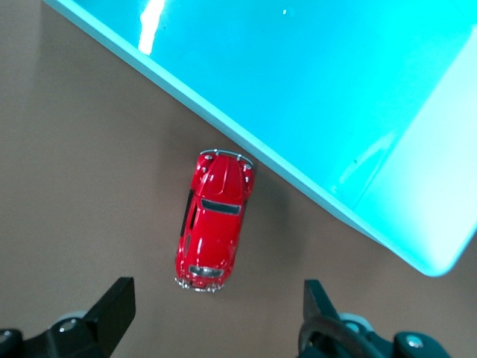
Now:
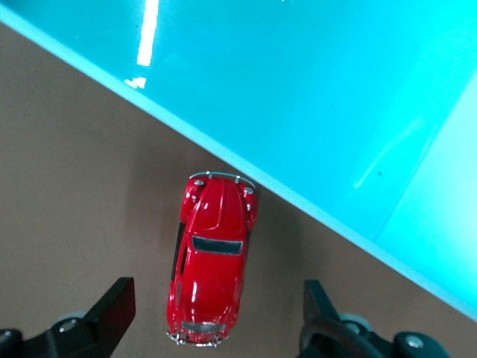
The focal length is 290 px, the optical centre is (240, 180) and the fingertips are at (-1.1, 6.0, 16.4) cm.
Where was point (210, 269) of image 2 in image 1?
[214, 225]
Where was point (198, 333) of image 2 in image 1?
[201, 277]
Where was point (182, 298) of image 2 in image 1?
[190, 248]
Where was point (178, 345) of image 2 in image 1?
[183, 290]
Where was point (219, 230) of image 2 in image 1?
[223, 195]
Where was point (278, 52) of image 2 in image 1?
[278, 55]
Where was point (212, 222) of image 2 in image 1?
[218, 189]
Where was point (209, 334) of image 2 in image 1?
[209, 279]
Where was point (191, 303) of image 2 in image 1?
[197, 254]
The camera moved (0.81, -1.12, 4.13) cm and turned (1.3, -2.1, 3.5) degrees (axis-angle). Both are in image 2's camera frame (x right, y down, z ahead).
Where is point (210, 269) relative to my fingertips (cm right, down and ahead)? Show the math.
In image 1: (214, 225)
Lens distortion: small
Without the rotation = (214, 225) rotated by (-1.3, 2.1, -3.5) degrees = (228, 233)
Parallax in y = 233 - 269 = -36 px
Pixels from centre = 233 - 180 = 53 px
Depth = (focal length * move down - pixels from centre * move ahead) / parallax = (290 * (-1.12) - 53 * 4.13) / (-36) = (-324.8 - 218.89) / (-36) = -543.69 / (-36) = 15.1 cm
Right of the camera = (x - centre x) * depth / focal length = (210 - 240) * 15.1 / 290 = -1.6 cm
Down from the camera = (y - centre y) * depth / focal length = (269 - 180) * 15.1 / 290 = 4.6 cm
From the fingertips = (right, down, depth) - fingertips = (-1.6, 4.6, 15.1) - (-1.1, 6.0, 16.4) = (-0.5, -1.4, -1.3) cm
Between the fingers? maybe
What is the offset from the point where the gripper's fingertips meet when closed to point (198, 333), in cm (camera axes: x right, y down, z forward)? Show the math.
In image 1: (201, 277)
Lens distortion: small
Without the rotation = (201, 277) rotated by (-1.3, 2.1, -3.5) degrees = (218, 286)
Parallax in y = 286 - 333 = -47 px
Pixels from centre = 286 - 180 = 106 px
Depth = (focal length * move down - pixels from centre * move ahead) / parallax = (290 * (-1.12) - 106 * 4.13) / (-47) = (-324.8 - 437.78) / (-47) = -762.58 / (-47) = 16.2 cm
Right of the camera: about -2.4 cm
Down from the camera: about 8.7 cm
From the fingertips = (right, down, depth) - fingertips = (-2.4, 8.7, 16.2) - (-1.1, 6.0, 16.4) = (-1.3, 2.7, -0.2) cm
Between the fingers? no
